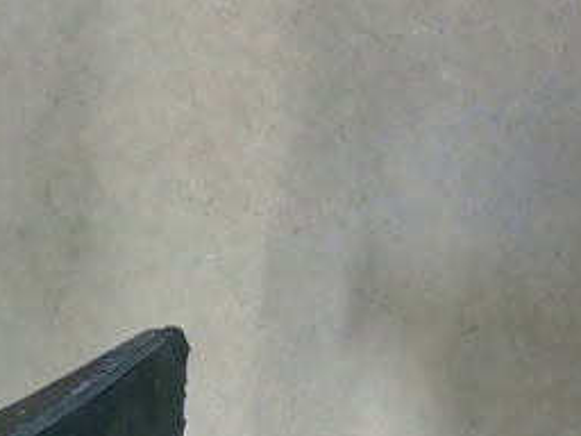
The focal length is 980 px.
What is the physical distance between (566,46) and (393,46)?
0.103 feet

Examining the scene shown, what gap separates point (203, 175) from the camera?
0.195 meters

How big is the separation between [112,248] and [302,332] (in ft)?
0.153

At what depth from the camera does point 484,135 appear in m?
0.163

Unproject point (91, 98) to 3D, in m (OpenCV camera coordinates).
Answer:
(-0.038, -0.024, 0.208)

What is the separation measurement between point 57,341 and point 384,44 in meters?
0.097

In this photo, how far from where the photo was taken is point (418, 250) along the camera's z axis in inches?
6.75

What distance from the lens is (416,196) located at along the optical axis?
17.1 centimetres

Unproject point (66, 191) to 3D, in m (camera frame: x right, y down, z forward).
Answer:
(-0.044, -0.005, 0.214)

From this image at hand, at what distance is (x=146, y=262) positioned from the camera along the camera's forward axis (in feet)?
0.670

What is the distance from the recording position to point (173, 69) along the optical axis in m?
0.197

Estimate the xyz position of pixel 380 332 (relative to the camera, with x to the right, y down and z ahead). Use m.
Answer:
(0.017, 0.021, 0.177)

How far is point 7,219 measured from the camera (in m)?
0.223

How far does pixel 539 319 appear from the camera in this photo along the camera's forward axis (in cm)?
16.0

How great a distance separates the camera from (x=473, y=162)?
0.165 metres
